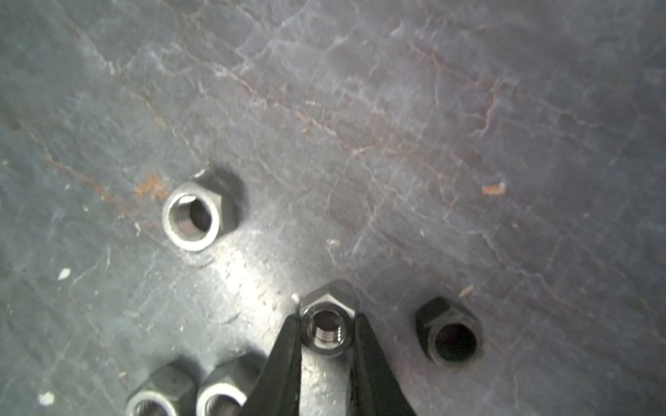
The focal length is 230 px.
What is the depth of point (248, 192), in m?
0.099
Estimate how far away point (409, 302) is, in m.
0.096
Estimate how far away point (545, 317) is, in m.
0.093
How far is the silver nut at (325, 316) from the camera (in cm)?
8.8
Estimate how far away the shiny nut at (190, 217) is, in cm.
9.1
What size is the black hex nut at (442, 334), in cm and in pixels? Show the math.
Actual span ≈ 2.2 cm
Opposite edges: (420, 345), (477, 318)
Apparent span = √((477 - 420)² + (345 - 318)²) = 63 px
